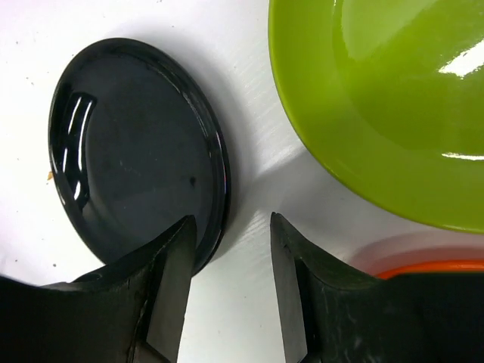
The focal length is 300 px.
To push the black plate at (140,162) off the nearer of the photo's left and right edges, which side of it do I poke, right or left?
right
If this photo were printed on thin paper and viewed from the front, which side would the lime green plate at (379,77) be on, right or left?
right
